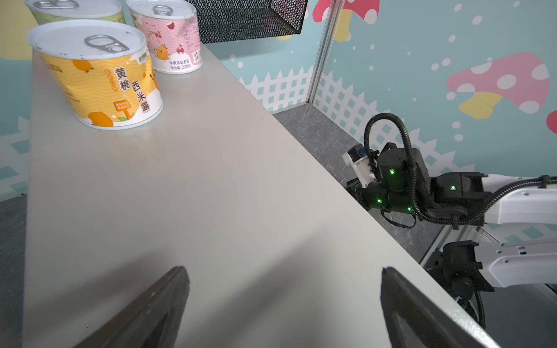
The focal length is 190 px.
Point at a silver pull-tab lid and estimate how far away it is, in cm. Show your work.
Position in the image: (105, 42)
Edge pixels: (87, 37), (128, 50)
Apparent size = √((128 − 87)² + (50 − 37)²) = 43 px
Real size ≈ 3.4 cm
Depth = focal length × real size ÷ apparent size = 190 × 3.4 ÷ 43 = 15.0 cm
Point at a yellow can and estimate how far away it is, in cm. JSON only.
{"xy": [99, 64], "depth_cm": 14.7}
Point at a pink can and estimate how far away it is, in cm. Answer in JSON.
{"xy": [165, 19], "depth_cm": 21.9}
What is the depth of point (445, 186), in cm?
33.7
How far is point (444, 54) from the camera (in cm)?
55.5
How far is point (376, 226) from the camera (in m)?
0.16
